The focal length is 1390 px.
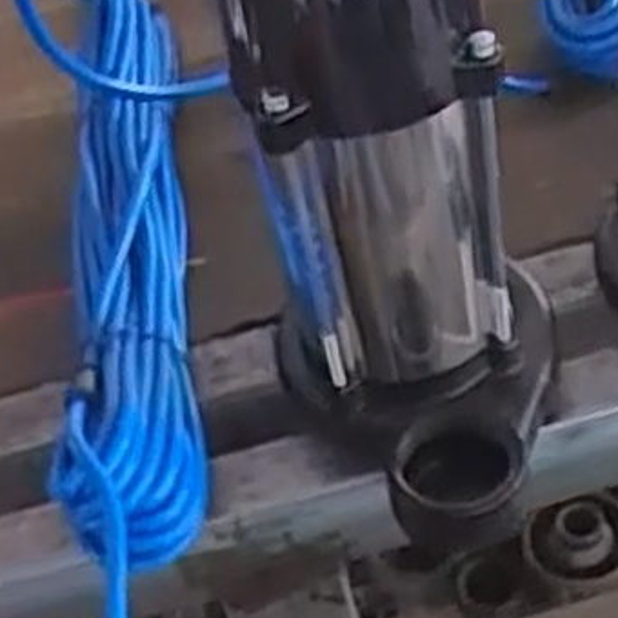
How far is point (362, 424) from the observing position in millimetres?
585

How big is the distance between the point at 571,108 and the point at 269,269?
0.588 feet

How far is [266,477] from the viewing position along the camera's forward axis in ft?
1.982

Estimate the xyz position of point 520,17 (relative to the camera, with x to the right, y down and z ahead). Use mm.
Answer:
(115, -158, 747)

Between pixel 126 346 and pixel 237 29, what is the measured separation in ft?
0.625

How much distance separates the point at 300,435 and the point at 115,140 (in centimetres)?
20.8

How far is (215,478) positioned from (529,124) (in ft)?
0.824

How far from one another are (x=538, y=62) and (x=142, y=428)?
298mm

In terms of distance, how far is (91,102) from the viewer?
2.393ft

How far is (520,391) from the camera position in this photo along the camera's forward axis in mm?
573

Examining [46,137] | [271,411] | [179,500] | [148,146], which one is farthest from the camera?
[46,137]

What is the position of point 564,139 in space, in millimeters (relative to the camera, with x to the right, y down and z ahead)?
(131, -87, 704)

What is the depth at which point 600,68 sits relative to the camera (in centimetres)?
71.5

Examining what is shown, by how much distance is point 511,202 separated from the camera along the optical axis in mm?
673

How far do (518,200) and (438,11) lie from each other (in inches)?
8.78

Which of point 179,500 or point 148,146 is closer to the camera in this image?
point 179,500

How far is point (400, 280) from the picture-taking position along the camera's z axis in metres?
0.631

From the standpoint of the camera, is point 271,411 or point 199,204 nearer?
point 271,411

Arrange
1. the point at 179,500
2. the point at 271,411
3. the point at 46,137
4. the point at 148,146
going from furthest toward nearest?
the point at 46,137 → the point at 148,146 → the point at 271,411 → the point at 179,500

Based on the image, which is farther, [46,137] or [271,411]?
[46,137]

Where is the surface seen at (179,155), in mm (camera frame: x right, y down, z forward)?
(-68, -81, 746)

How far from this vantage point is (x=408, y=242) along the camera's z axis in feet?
2.160

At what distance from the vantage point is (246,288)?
2.263ft
